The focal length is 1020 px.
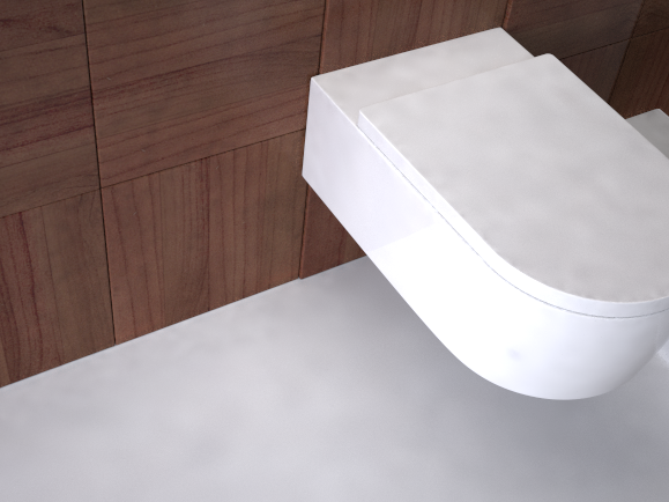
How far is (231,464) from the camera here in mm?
1433

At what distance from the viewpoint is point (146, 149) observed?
4.37 feet

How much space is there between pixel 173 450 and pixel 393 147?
53 cm

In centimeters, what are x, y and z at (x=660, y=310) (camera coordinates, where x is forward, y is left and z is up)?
(114, -37, -7)

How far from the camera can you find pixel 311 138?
145cm

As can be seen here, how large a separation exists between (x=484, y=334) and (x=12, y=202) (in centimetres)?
60

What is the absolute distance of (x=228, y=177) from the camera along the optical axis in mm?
1445

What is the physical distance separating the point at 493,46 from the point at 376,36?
194 mm

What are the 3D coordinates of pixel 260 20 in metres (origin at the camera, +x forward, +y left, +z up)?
(1.29, 0.09, 0.29)

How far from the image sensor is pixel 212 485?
4.62 ft

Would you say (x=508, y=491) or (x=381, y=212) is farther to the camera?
(x=508, y=491)

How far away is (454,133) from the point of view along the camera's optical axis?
4.25ft

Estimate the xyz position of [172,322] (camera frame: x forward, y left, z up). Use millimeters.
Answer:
(1593, 249, -110)

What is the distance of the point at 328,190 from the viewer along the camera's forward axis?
1.45m

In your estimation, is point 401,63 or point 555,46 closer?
point 401,63

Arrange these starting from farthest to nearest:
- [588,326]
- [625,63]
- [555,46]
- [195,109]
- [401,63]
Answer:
[625,63] > [555,46] > [401,63] > [195,109] > [588,326]

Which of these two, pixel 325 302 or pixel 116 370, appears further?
pixel 325 302

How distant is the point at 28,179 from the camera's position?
49.8 inches

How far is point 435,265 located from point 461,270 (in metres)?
0.06

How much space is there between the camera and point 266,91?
137 centimetres

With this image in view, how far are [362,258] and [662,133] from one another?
0.55 metres

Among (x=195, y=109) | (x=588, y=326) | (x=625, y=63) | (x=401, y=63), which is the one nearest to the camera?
(x=588, y=326)

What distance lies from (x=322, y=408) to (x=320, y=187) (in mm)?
326
